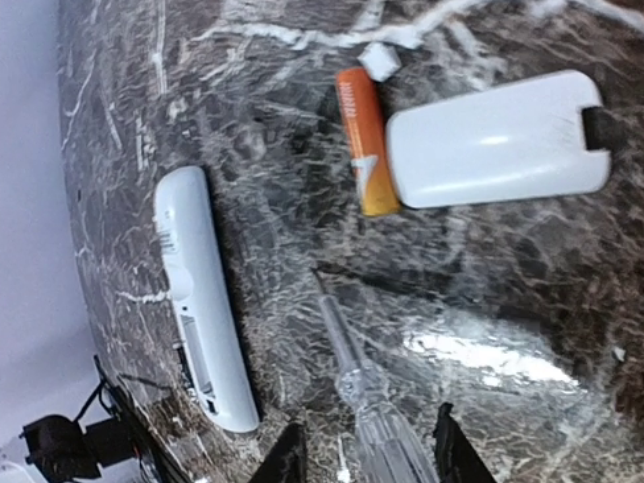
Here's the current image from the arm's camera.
### If you rescaled a life-size picture of the small white chip at x=379, y=60 to the real size of the loose white battery cover at x=494, y=141, would it get bigger?
yes

### If a camera held a short fixed distance away must tile images to capture a whole object, which of the small white chip at x=379, y=60 or the loose white battery cover at x=494, y=141 would need more tiles?
the loose white battery cover

